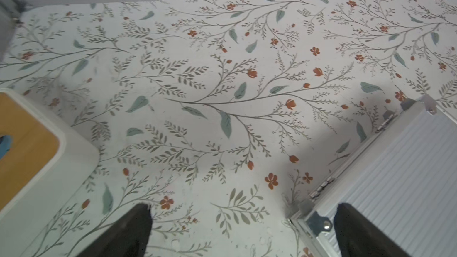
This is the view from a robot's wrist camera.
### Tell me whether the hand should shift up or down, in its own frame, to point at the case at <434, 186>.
Down.

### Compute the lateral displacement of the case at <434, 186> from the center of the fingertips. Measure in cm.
Right 17.1 cm.

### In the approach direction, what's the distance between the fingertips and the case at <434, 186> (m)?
Roughly 0.065 m.

